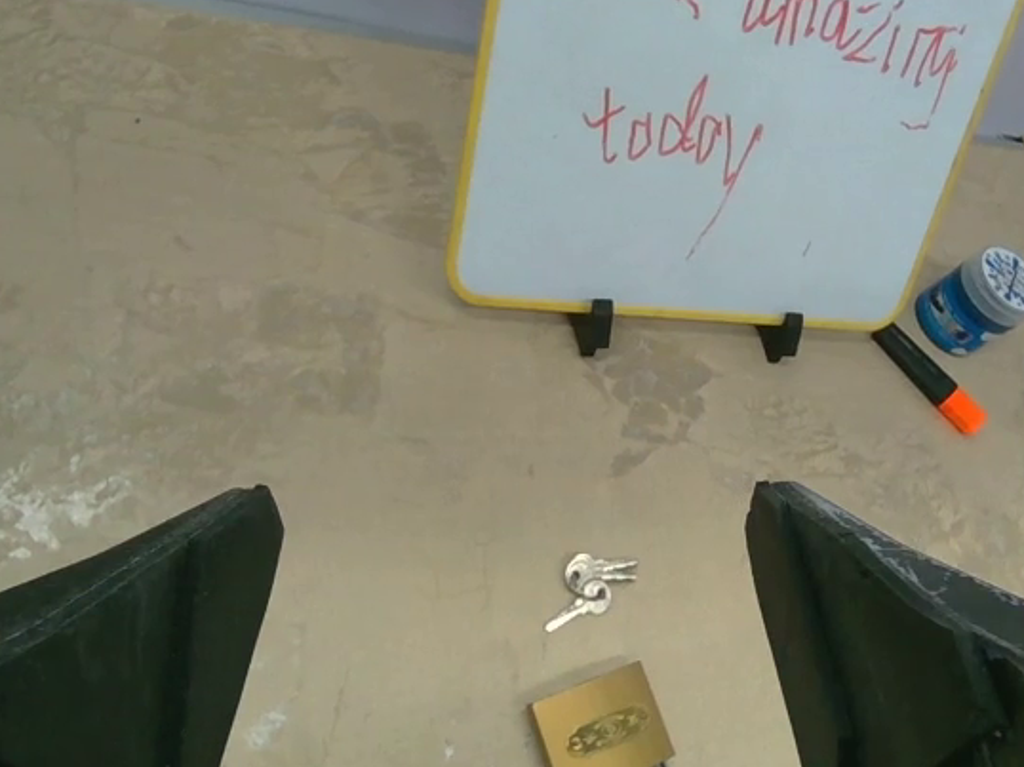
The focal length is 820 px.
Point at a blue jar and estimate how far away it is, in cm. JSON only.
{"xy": [986, 297], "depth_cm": 61.9}
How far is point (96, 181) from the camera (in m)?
0.465
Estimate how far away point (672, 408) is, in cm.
54.1
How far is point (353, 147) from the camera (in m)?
0.543
